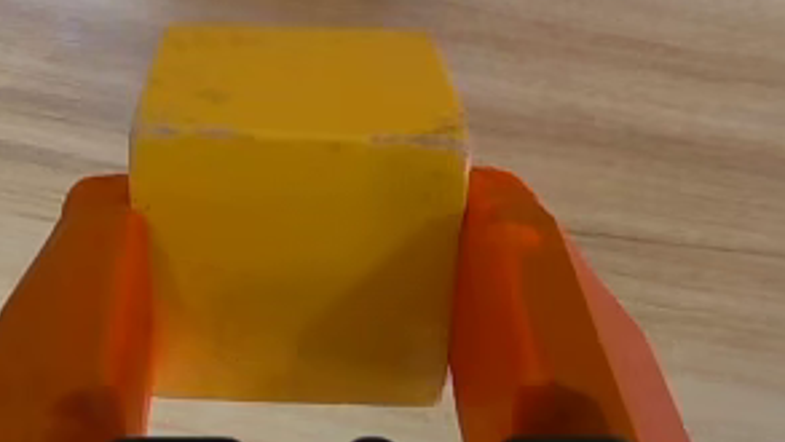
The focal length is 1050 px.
Not the length, the width: how wide is the yellow cube?
1: 7 centimetres
2: 2 centimetres
3: 4 centimetres
4: 12 centimetres
3
